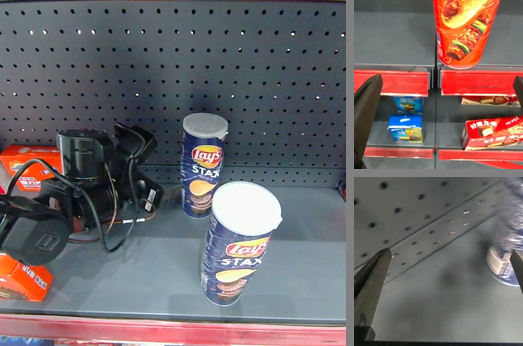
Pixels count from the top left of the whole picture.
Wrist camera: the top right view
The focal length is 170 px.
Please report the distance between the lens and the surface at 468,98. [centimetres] 62.2 centimetres
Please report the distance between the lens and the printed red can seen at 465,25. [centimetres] 19.5 centimetres
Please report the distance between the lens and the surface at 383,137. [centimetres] 57.5 centimetres
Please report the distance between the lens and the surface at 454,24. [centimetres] 19.4 centimetres
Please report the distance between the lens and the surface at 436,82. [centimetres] 26.5 centimetres
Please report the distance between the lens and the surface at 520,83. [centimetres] 11.7 centimetres
